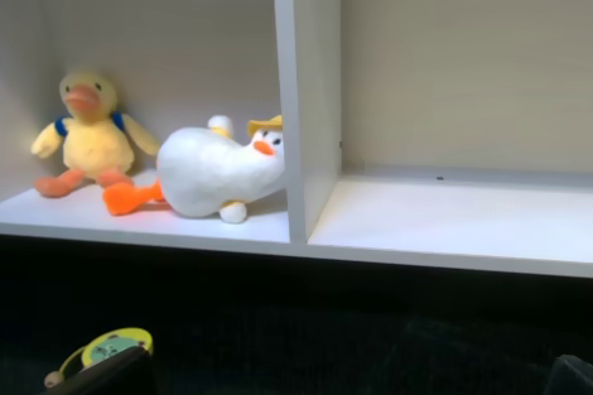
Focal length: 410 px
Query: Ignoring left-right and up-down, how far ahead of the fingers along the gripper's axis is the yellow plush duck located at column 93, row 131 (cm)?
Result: 33.7 cm
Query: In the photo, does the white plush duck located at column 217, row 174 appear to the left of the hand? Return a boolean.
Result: true
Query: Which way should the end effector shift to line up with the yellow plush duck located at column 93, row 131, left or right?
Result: left
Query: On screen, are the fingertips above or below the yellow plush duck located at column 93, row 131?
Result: below
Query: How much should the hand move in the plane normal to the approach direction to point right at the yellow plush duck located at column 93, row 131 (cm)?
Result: left by 26.8 cm; down by 3.5 cm
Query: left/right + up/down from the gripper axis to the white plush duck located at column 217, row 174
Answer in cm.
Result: left by 11.3 cm; down by 4.5 cm
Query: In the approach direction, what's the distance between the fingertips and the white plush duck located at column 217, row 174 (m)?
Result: 0.242 m
